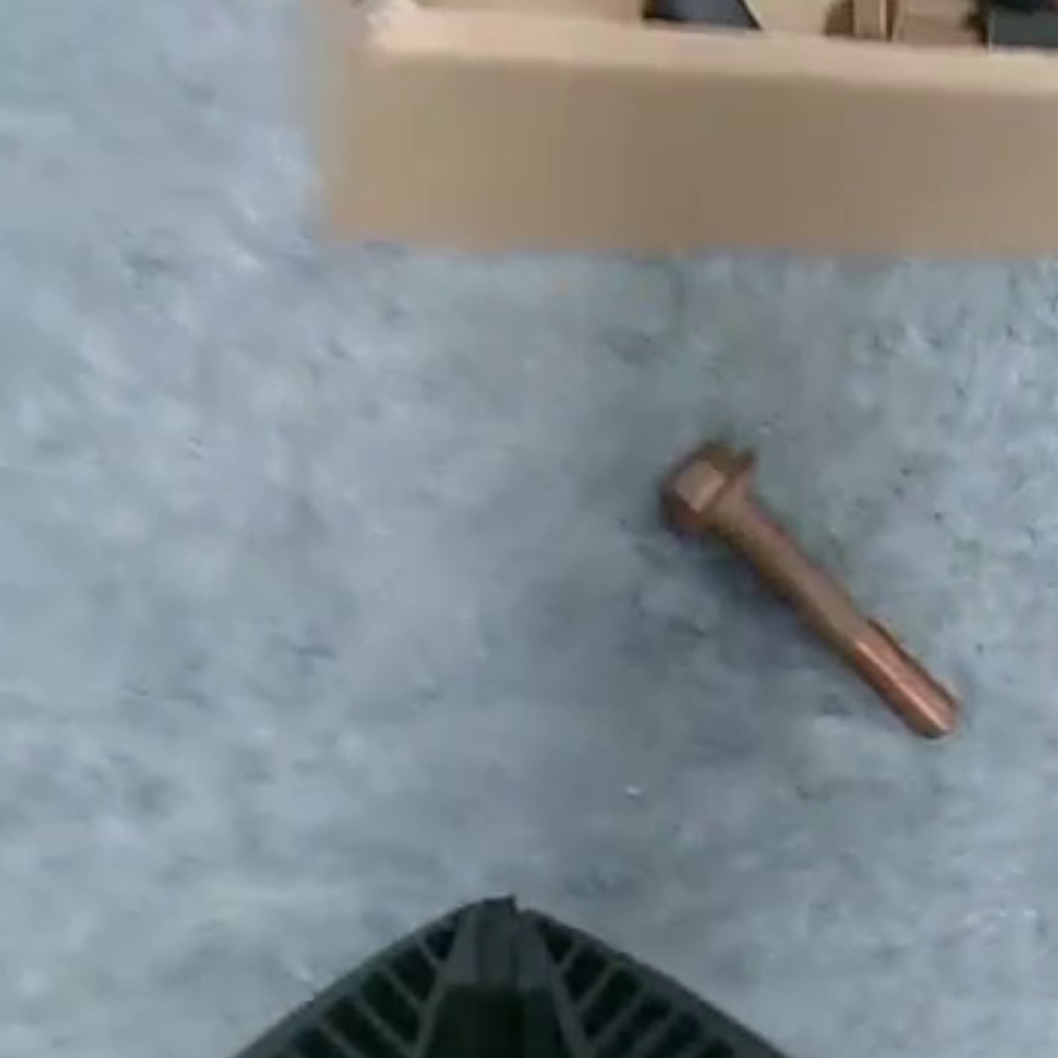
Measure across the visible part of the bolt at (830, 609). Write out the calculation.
Real span ~ 7.6 cm
Endpoints: (681, 460), (952, 731)
Span in the image = sqrt((952 - 681)**2 + (731 - 460)**2) = 383 px
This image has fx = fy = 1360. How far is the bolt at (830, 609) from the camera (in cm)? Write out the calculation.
Distance = focal length * real span / span in the image = 1360 * 7.6 / 383 = 27.0 cm
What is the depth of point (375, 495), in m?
0.251
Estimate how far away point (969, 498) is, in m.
0.282
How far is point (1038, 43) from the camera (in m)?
0.277
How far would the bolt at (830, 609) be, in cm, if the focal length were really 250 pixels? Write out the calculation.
Distance = focal length * real span / span in the image = 250 * 7.6 / 383 = 5.0 cm
